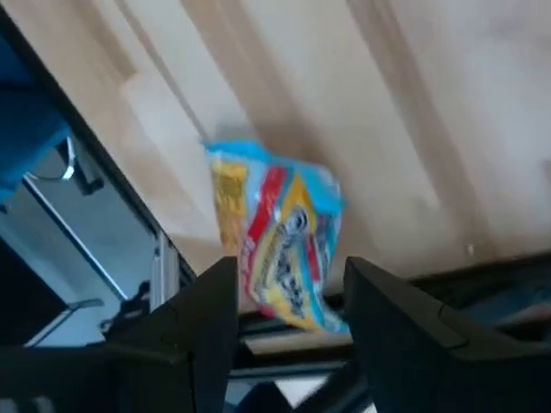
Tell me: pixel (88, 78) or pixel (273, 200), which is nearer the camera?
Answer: The nearer one is pixel (273, 200).
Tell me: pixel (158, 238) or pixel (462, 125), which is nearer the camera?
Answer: The nearer one is pixel (462, 125).
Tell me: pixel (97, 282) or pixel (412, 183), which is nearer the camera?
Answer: The nearer one is pixel (412, 183).
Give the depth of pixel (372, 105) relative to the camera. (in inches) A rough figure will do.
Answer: Estimated at 9 inches.
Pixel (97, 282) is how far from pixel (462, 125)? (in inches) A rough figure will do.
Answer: Around 77 inches.
